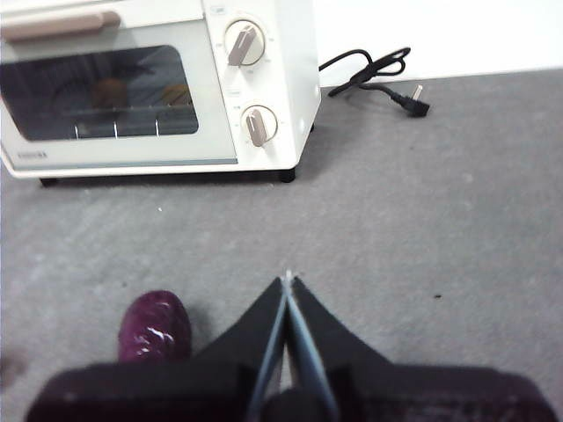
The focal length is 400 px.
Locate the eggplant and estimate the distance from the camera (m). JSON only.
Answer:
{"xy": [156, 326], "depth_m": 0.243}

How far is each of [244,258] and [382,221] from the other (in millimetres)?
129

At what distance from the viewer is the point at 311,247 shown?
0.344m

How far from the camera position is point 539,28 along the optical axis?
62.7 centimetres

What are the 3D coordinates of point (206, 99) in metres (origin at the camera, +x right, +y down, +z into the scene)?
(-0.081, -0.108, 0.390)

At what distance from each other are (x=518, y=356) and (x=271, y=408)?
21.7cm

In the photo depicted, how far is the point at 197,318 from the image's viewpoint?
29.3 centimetres

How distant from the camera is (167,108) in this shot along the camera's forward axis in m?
0.405

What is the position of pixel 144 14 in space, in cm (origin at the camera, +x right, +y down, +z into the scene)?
(-12.7, -17.3, 35.3)

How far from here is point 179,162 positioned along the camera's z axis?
17.21 inches

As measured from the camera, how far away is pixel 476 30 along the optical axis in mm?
644

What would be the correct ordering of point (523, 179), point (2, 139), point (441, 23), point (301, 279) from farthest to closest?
point (441, 23)
point (2, 139)
point (523, 179)
point (301, 279)

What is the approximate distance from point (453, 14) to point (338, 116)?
25.7 cm

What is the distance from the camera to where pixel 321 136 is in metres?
0.545

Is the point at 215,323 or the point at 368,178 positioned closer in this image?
the point at 215,323

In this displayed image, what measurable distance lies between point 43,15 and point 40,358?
30.1cm

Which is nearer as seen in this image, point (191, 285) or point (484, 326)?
point (484, 326)

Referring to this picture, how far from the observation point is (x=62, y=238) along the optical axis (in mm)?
406
